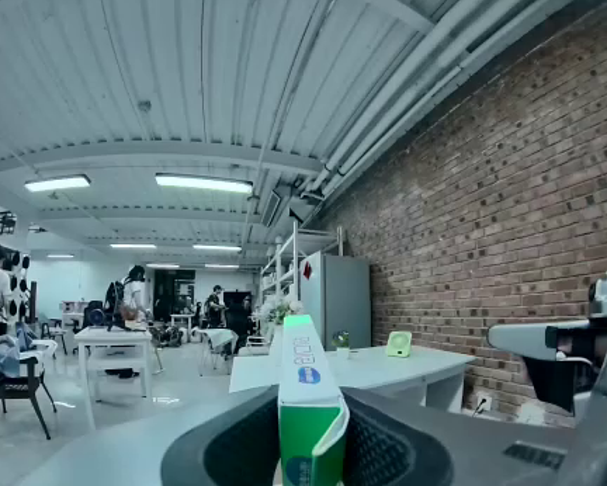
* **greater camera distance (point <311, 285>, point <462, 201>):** point <311, 285>
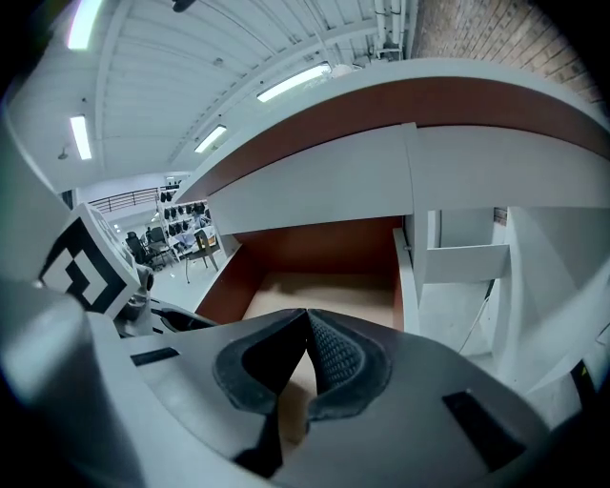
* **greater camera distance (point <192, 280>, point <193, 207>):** point <193, 207>
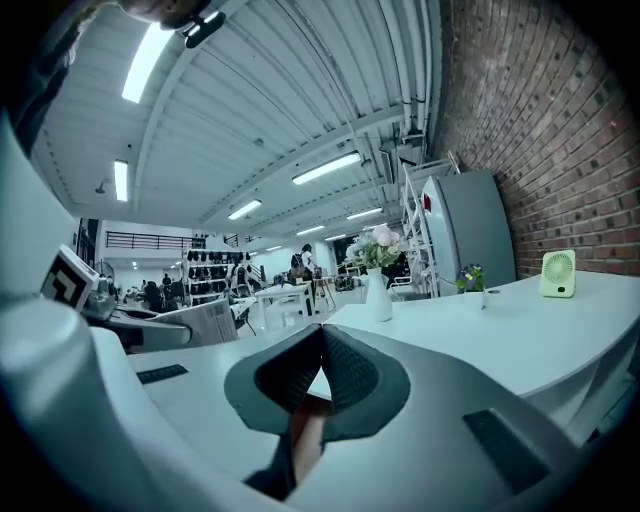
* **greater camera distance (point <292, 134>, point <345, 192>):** point <345, 192>
